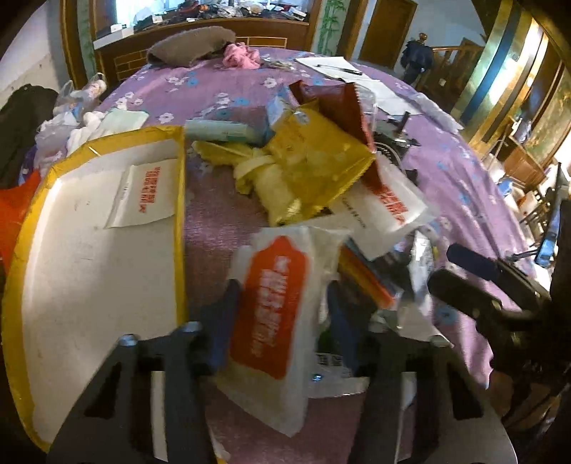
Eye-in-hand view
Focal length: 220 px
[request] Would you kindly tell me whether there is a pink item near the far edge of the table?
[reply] Yes, there is.
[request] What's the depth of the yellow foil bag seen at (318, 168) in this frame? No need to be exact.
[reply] 14 cm
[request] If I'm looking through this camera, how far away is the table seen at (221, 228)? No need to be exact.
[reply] 18 cm
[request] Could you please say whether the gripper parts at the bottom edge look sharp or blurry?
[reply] The gripper parts at the bottom edge look blurry and out of focus.
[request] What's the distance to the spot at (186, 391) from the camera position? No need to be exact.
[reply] 5 cm
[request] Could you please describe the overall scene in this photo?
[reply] A table with a purple patterned covering holds a pile of crumpled packaging next to a white bin with a yellow rim. Dark gripper fingers reach in from the bottom and right edges. Behind the table there are wooden furnishings and a doorway.
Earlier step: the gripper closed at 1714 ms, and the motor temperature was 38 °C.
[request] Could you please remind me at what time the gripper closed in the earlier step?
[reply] The gripper closed at 1714 ms.
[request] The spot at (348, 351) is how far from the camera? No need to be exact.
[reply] 7 cm
